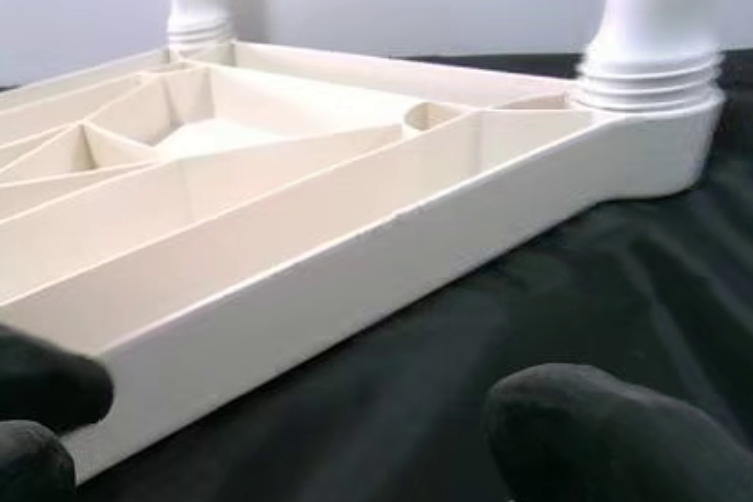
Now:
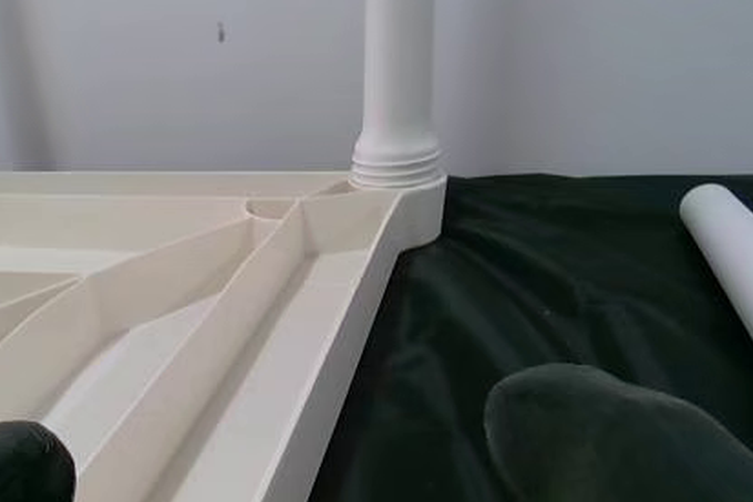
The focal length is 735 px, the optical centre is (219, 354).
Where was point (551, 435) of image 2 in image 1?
on the gripper
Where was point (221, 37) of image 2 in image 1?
out of view
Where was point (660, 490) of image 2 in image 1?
on the gripper
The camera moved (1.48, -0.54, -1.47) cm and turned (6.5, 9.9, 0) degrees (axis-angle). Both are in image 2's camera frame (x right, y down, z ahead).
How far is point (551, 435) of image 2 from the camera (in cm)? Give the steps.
In image 1: it moves with the camera, so can't triangulate
Depth by eye ≈ 8.8 cm
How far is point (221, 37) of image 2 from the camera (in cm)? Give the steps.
In image 1: out of view, so can't triangulate
Depth by eye ≈ 54.2 cm
